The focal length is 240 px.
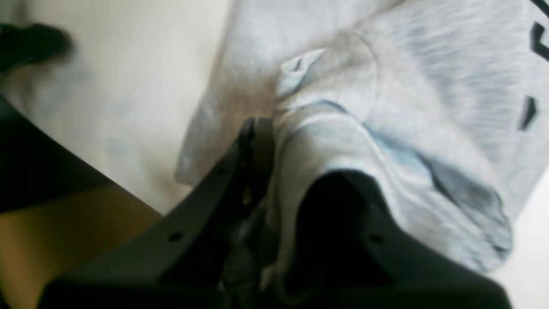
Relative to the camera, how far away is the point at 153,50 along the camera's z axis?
23.1cm

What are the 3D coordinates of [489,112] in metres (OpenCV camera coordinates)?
(0.125, -0.025, 0.136)

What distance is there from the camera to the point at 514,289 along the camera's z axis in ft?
0.502

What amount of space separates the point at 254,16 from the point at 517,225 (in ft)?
0.755

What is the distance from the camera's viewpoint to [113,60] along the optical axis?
0.823 feet

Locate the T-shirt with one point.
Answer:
(386, 107)

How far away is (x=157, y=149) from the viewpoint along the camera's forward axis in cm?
24.3

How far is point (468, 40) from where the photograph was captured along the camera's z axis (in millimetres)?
136

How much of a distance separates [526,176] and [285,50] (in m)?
0.175

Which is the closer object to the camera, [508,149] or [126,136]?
[508,149]

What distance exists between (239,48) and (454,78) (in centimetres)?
15.7

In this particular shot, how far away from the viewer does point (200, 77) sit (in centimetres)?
21.6

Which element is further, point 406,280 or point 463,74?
point 463,74

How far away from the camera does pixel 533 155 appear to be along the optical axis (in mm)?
131

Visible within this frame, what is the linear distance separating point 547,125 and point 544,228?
67 mm

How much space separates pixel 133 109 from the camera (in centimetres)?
24.8

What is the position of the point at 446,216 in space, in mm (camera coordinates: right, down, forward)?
(105, 38, 143)

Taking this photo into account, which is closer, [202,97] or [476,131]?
[476,131]
